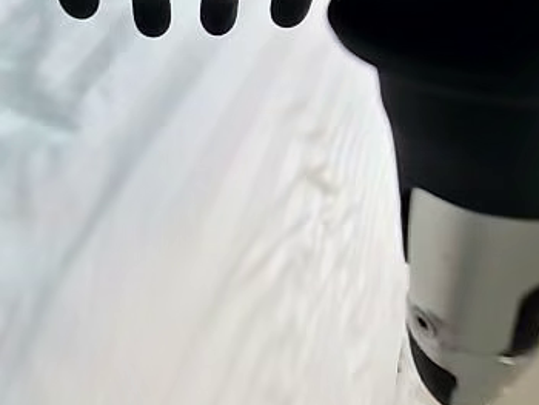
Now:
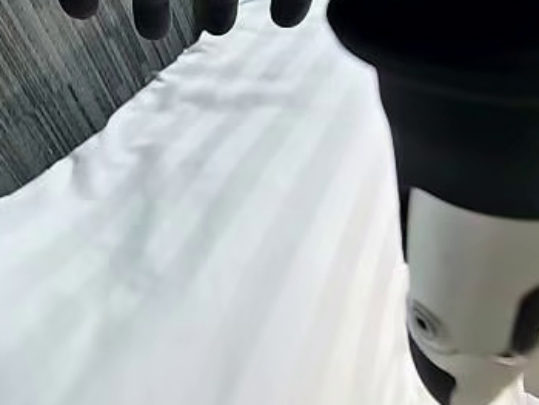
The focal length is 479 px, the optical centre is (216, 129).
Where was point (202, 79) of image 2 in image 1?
out of view
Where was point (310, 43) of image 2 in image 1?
out of view
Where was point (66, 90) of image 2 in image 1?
out of view
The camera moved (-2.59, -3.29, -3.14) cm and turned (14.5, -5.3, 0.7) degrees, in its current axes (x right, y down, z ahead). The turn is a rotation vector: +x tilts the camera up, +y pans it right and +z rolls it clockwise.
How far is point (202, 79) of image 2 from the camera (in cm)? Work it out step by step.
Same point in image 1: out of view, so can't triangulate
Depth ≈ 49.1 cm
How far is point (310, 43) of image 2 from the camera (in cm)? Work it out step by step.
Same point in image 1: out of view, so can't triangulate
Depth ≈ 53.0 cm
